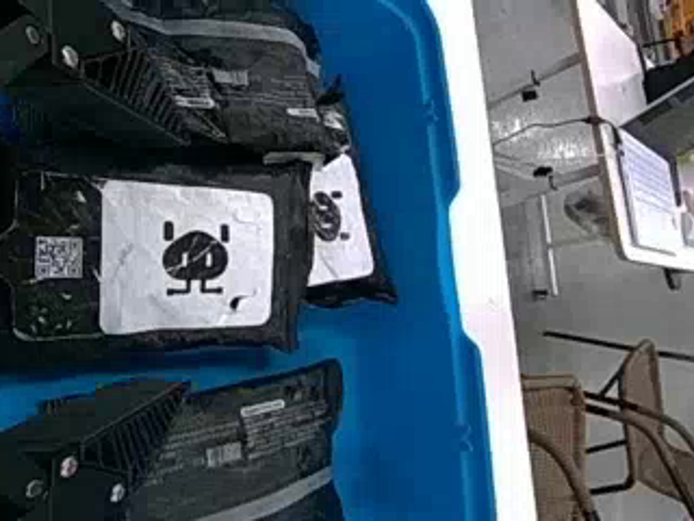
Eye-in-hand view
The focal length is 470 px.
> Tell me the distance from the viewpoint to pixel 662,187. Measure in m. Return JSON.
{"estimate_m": 1.078}
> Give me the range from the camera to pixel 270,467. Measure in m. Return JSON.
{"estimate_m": 0.202}
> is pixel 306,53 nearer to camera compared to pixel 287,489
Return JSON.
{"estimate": false}
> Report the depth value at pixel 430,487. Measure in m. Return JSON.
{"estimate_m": 0.250}
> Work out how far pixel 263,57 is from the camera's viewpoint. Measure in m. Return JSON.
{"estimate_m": 0.212}
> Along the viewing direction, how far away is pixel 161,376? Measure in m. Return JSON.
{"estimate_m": 0.210}
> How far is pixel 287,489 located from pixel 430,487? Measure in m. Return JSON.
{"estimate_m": 0.085}
